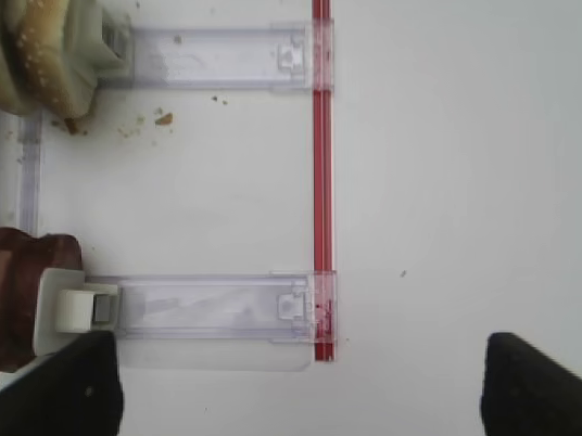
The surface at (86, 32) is 5.2 centimetres above the work surface.
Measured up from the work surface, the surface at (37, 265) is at 5.2 centimetres.
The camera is 29.4 centimetres above the work surface.
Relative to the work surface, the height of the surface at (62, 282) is 4.4 centimetres.
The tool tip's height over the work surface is 17.2 centimetres.
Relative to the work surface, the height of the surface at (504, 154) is 0.0 centimetres.
